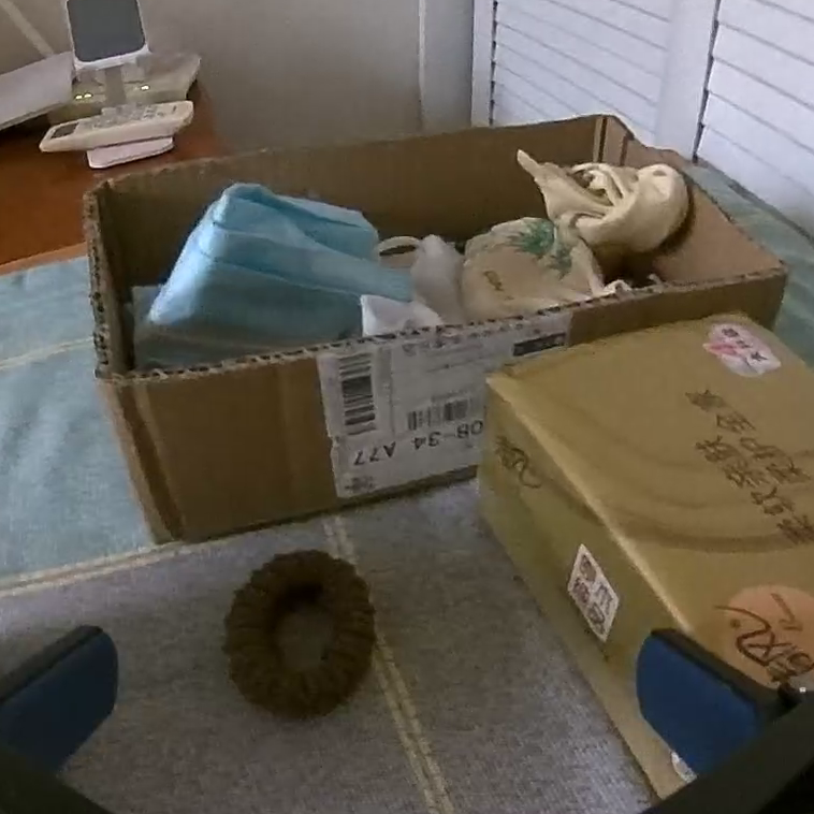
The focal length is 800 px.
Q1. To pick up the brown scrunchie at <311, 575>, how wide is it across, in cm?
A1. 4.0 centimeters

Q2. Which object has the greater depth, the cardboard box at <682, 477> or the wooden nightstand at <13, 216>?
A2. The wooden nightstand

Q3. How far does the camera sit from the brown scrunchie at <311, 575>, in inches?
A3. 8.7 inches

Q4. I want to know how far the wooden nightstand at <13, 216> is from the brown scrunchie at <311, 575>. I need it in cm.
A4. 48.2 centimeters

